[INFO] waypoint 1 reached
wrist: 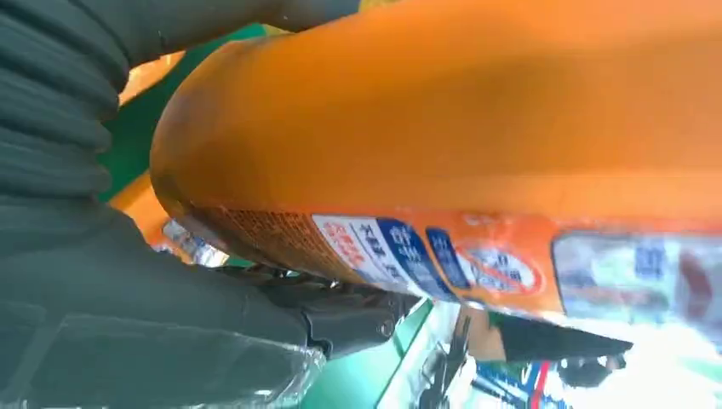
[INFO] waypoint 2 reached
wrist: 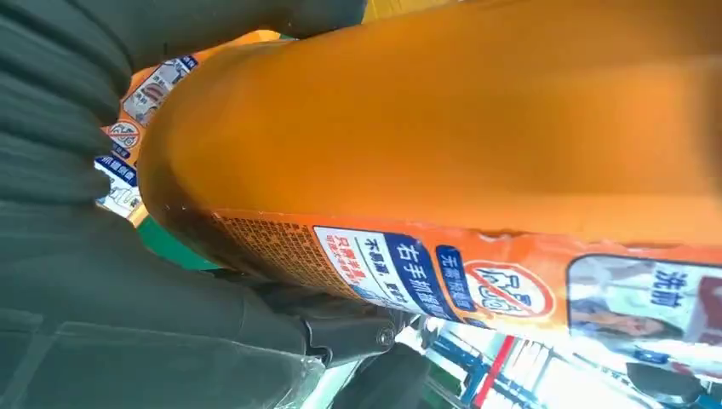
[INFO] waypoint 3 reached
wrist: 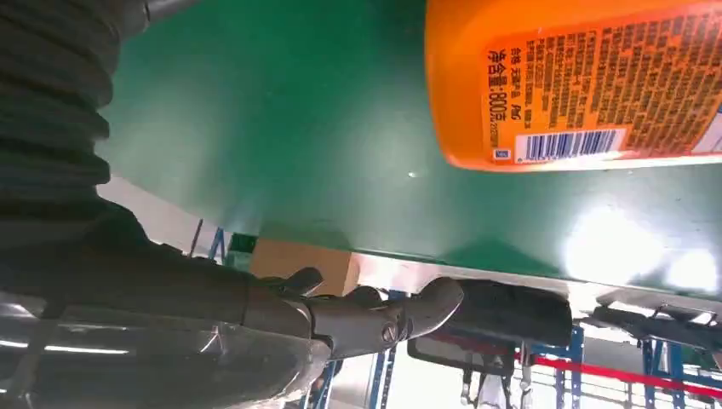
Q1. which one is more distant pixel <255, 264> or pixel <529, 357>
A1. Pixel <529, 357> sits farther back.

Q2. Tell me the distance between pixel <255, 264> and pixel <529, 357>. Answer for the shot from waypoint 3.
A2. The distance is about 2070 mm.

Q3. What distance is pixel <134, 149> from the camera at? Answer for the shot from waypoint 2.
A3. About 201 mm.

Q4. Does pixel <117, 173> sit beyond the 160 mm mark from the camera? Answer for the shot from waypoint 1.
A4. yes

